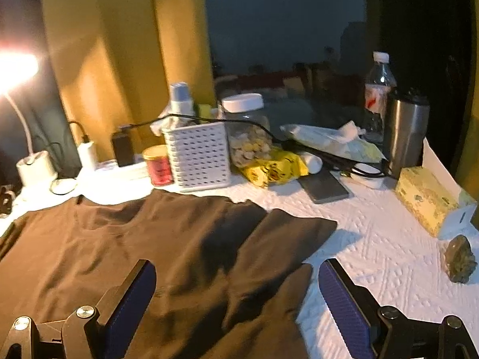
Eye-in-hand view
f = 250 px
the white perforated basket depth value: 15.0 in
true width of the white perforated basket: 3.6 in
viewer distance to the phone: 14.9 in
